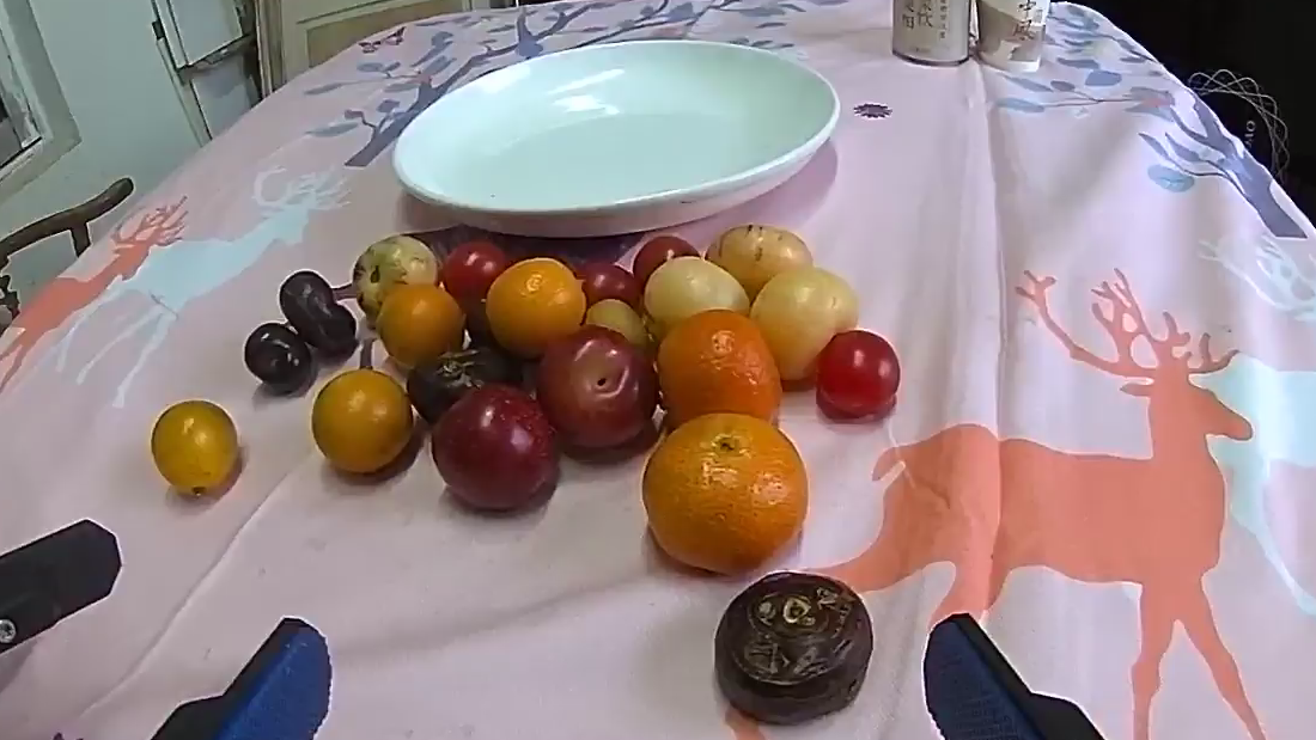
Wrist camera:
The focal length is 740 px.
<question>Quick one: is the big orange @ (x=727, y=488) under 0.02 metres wide? Reply YES or NO.</question>
<answer>NO</answer>
<question>the red fruit @ (x=494, y=450), width
[metres]</question>
<answer>0.04 metres</answer>
<question>What's the spatial distance between the red fruit @ (x=494, y=450) and the big orange @ (x=727, y=488), in metres?</question>
<answer>0.07 metres</answer>
<question>Need depth of the red fruit @ (x=494, y=450) from the camera. [metres]</question>
<answer>0.22 metres</answer>
